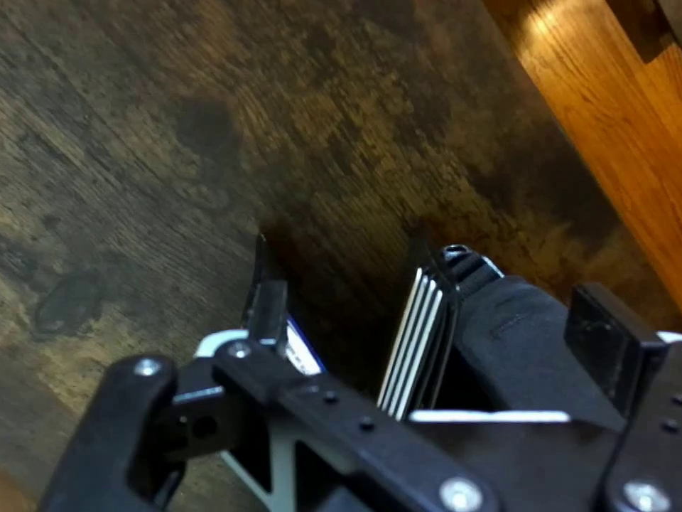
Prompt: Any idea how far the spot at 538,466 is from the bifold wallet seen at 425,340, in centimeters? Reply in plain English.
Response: Estimated: 11.7cm.

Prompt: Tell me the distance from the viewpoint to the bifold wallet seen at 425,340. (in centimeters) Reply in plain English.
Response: 20.2cm or so.

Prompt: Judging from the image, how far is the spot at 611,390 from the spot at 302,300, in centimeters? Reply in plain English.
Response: Roughly 16.7cm in a straight line.

